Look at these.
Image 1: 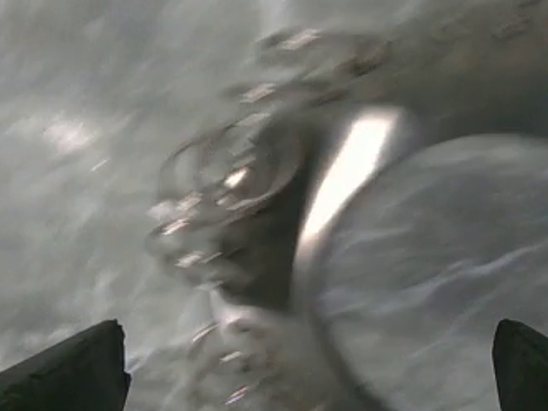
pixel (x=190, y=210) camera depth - 17.1 cm
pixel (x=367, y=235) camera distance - 16.0 cm
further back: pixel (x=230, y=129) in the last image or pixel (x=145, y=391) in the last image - pixel (x=145, y=391) in the last image
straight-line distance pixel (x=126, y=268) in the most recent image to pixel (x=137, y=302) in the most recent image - 1.1 cm
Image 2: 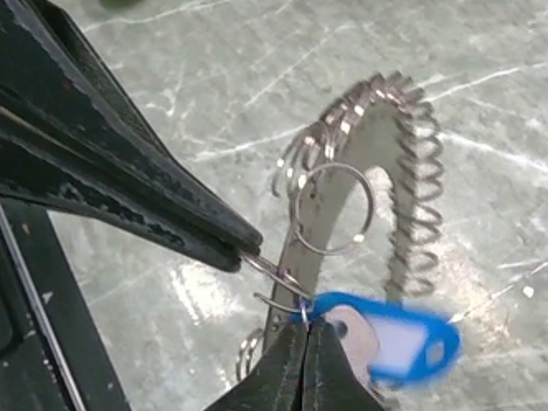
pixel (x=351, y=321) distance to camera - 15.5 cm
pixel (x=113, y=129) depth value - 12.2 cm
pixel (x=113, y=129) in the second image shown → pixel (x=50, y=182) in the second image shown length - 1.5 cm
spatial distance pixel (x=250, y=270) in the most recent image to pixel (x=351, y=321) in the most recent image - 28.3 cm
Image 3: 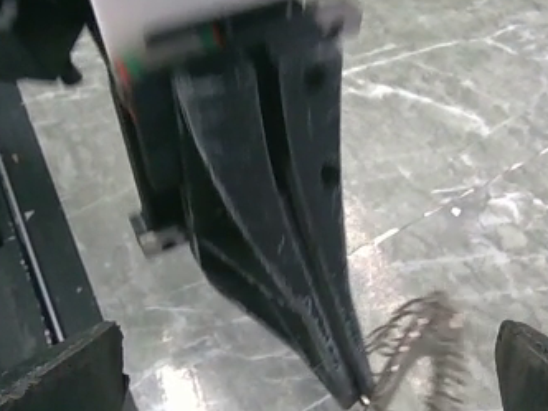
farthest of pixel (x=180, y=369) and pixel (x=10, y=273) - pixel (x=10, y=273)
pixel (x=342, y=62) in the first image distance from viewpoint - 14.8 cm
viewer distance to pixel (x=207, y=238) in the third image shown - 23.1 cm
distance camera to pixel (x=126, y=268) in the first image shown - 18.3 cm
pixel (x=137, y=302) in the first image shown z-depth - 18.6 cm
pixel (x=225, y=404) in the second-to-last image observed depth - 9.4 cm
